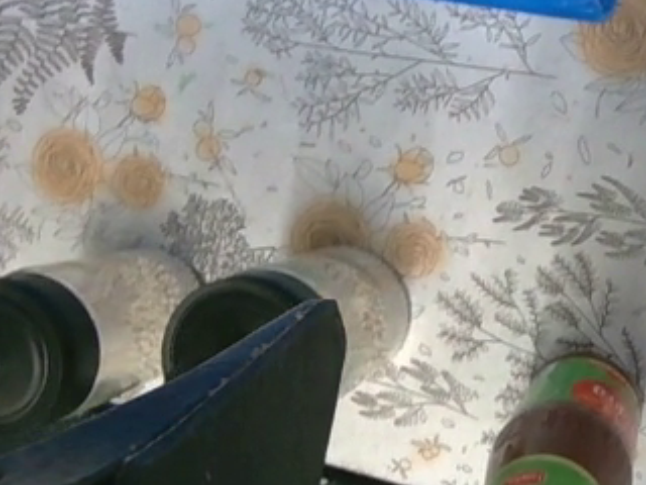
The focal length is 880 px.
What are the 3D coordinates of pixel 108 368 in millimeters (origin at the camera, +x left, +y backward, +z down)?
(84, -389, 51)

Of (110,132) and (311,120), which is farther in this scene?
(110,132)

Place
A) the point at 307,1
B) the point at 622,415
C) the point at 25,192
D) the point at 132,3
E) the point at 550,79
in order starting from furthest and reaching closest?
the point at 25,192
the point at 132,3
the point at 307,1
the point at 550,79
the point at 622,415

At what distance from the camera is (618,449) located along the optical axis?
296 mm

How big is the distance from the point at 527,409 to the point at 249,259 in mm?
180

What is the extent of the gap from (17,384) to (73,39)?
0.624 feet

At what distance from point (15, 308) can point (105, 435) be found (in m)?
0.289

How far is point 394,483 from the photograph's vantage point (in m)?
0.439

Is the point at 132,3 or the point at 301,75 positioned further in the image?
the point at 132,3

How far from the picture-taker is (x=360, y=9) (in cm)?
41.7

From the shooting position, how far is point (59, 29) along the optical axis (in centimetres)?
48.0

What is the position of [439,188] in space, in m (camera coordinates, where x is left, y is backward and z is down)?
(-0.055, -0.412, -0.025)

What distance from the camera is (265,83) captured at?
0.440m

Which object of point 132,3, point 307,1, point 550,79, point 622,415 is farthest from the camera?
point 132,3

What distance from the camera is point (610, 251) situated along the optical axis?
383 millimetres

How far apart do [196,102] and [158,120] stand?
2.3 cm

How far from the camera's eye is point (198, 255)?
1.520 feet

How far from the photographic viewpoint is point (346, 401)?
441 millimetres

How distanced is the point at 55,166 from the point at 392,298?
19.8 centimetres

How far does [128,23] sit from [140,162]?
2.74 inches

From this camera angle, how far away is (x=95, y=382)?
1.263ft

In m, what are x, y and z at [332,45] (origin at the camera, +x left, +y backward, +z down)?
(-0.005, -0.425, -0.094)
